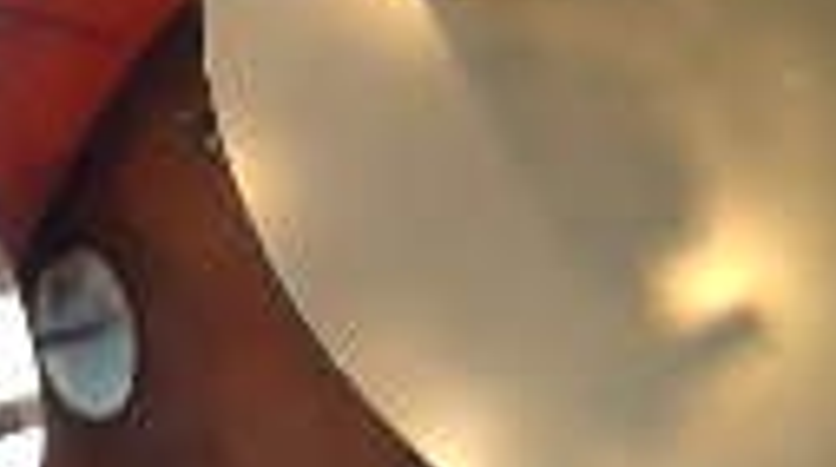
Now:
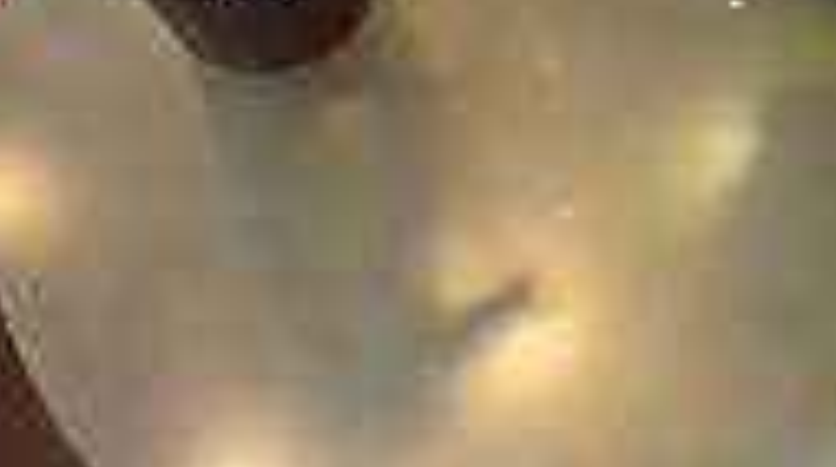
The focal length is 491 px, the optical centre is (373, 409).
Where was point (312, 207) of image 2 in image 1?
[544, 93]
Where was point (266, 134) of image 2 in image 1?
[490, 33]
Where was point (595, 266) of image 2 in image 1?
[830, 137]
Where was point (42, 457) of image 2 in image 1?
[265, 414]
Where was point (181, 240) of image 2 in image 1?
[418, 138]
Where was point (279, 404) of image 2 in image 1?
[523, 290]
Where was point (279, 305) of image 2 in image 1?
[520, 190]
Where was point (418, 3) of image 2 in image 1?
out of view
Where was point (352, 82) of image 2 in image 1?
out of view
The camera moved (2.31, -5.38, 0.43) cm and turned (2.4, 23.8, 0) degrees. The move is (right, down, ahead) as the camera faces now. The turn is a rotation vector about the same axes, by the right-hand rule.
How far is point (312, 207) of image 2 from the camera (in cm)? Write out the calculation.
In image 1: (544, 93)
Lens distortion: too large to triangulate
Depth ≈ 25.4 cm
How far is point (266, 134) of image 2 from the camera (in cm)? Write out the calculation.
In image 1: (490, 33)
Lens distortion: too large to triangulate
Depth ≈ 24.5 cm
